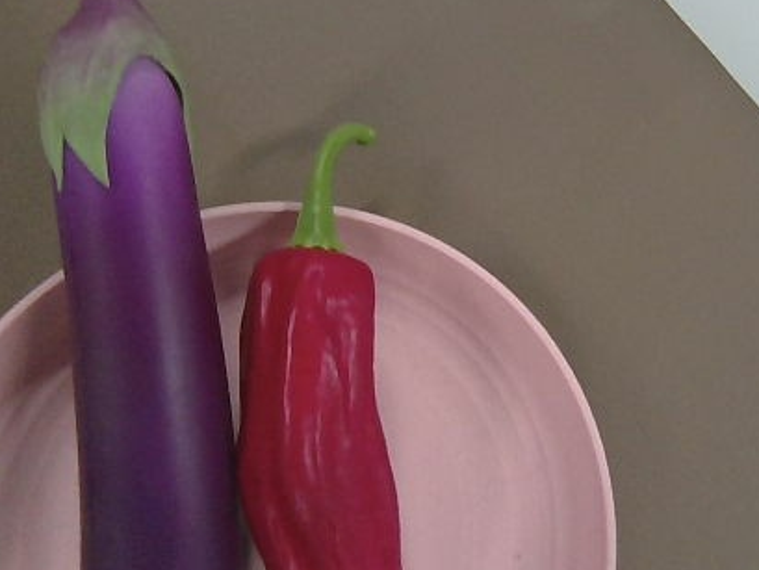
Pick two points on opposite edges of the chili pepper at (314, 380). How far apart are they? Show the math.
True size ≈ 3.7 cm
Edge pixels: (240, 385), (374, 376)
Size in pixels = √((374 - 240)² + (385 - 376)²) = 134 px
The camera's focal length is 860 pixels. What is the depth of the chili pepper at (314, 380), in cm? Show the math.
Depth = focal length × true size / size in pixels = 860 × 3.7 / 134 = 23.7 cm
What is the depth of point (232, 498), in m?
0.229
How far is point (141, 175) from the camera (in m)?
0.233
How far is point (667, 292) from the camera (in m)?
0.319
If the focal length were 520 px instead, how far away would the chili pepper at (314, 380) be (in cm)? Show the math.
Depth = focal length × true size / size in pixels = 520 × 3.7 / 134 = 14.4 cm
